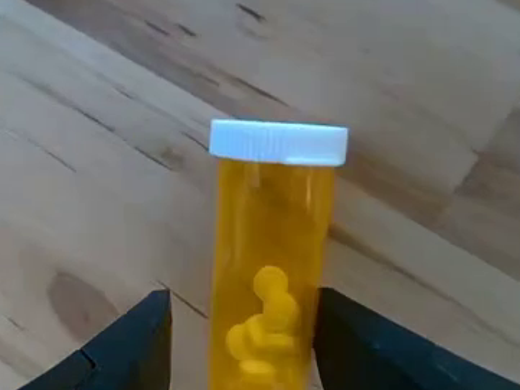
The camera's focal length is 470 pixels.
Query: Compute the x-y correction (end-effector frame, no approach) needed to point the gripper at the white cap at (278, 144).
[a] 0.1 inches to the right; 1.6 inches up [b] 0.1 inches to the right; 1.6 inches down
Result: [a]
